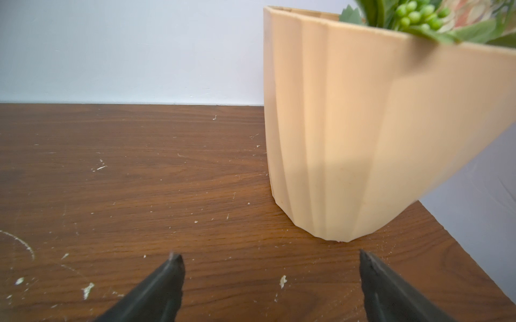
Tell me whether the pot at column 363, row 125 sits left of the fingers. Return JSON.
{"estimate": false}
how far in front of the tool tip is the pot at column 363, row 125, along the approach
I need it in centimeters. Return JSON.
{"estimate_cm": 3.1}
